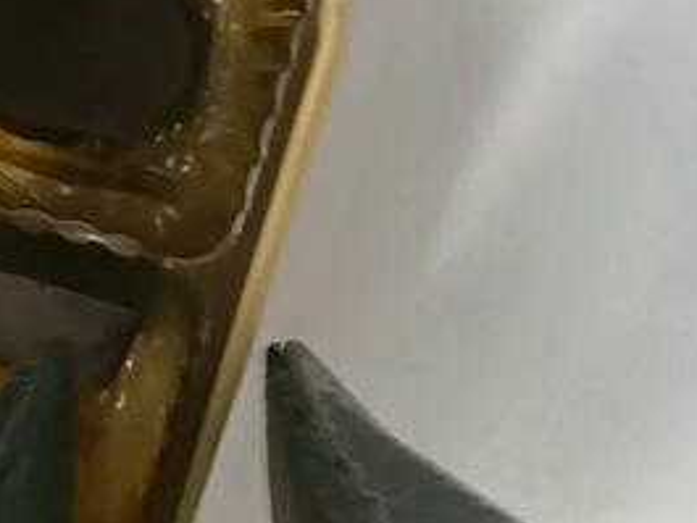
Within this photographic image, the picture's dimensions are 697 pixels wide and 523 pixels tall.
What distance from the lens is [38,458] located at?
0.337ft

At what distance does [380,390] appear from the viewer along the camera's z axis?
18.9 cm

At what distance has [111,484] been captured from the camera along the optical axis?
0.149 m

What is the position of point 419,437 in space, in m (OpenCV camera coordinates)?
(0.011, 0.029, 0.191)

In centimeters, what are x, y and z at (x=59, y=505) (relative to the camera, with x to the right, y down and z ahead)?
(-2.8, 2.3, 10.6)

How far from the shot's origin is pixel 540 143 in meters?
0.180

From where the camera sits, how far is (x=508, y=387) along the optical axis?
18.9 cm

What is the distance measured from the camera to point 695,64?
17.9 centimetres

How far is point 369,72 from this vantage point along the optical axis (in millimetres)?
177

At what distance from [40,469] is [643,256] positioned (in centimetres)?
11.2

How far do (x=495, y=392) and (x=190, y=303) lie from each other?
6.9 cm

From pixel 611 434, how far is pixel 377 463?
0.325ft

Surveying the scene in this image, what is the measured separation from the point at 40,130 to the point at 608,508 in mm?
112

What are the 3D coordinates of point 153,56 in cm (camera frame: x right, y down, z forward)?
(-2.7, -2.8, 15.2)

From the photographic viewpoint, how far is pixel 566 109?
0.179 metres

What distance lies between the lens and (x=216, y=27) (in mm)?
156
